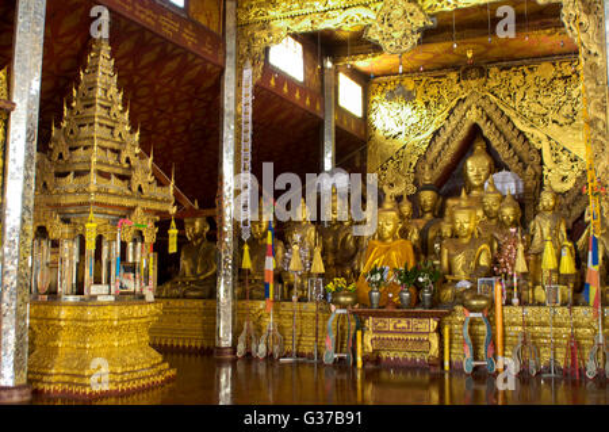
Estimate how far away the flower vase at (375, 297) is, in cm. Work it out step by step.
Opposite edges: (374, 287), (374, 308)
True size ≈ 24.1 cm
Size in pixels = 308 - 287 = 21 px
Focal length ≈ 640 px
Depth = focal length · true size / size in pixels = 640 · 24.1 / 21 = 734.5 cm
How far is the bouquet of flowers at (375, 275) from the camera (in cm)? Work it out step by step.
Opposite edges: (365, 277), (387, 277)
True size ≈ 26.2 cm
Size in pixels = 387 - 365 = 22 px
Depth = focal length · true size / size in pixels = 640 · 26.2 / 22 = 762.2 cm
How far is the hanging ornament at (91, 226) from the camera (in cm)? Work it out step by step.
Opposite edges: (91, 208), (91, 250)
True size ≈ 37.2 cm
Size in pixels = 250 - 208 = 42 px
Depth = focal length · true size / size in pixels = 640 · 37.2 / 42 = 566.9 cm
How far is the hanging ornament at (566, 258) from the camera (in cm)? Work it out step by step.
Opposite edges: (567, 242), (567, 275)
True size ≈ 35.3 cm
Size in pixels = 275 - 242 = 33 px
Depth = focal length · true size / size in pixels = 640 · 35.3 / 33 = 684.6 cm
